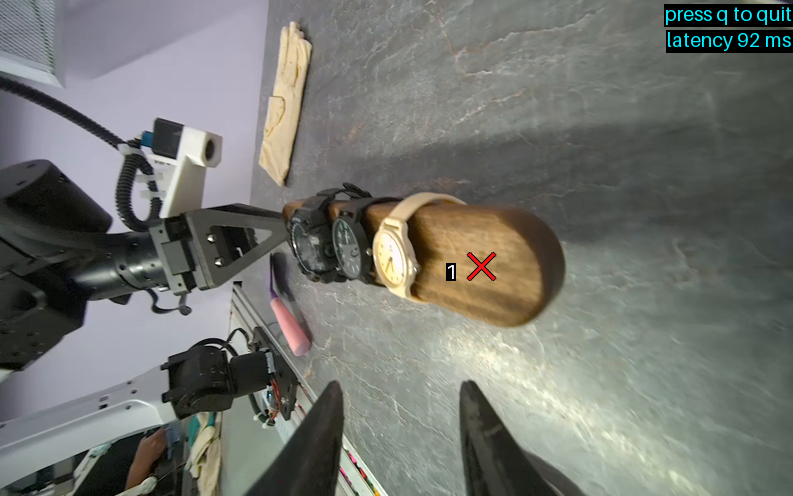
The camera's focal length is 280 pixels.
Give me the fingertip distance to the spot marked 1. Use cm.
From the end effector fingertips to the spot marked 1 it is 5.9 centimeters.
